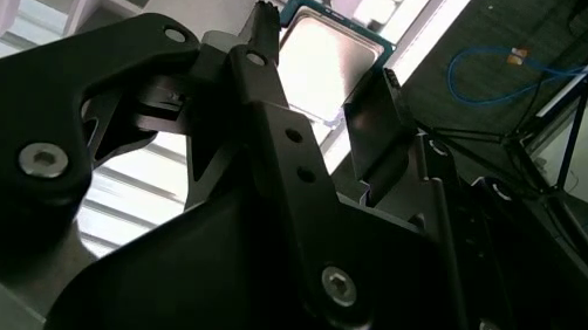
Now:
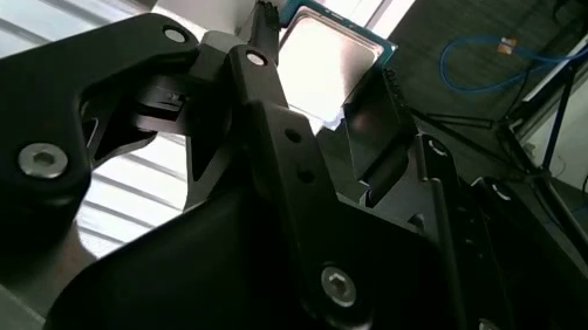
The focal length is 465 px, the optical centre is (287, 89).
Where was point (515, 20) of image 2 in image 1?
[527, 30]
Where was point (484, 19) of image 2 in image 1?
[494, 28]
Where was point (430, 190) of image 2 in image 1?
on the gripper
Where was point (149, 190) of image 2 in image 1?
hidden
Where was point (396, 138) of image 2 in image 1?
on the gripper
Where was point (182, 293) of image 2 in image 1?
on the gripper
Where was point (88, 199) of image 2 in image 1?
hidden
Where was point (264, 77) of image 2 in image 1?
on the gripper
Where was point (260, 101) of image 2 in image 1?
on the gripper
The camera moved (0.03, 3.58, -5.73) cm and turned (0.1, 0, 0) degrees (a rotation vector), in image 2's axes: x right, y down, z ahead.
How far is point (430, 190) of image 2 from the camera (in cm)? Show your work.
In image 1: it moves with the camera, so can't triangulate
Estimated depth ≈ 9.9 cm
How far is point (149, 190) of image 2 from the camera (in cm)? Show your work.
In image 1: hidden, so can't triangulate
Estimated depth ≈ 45.7 cm
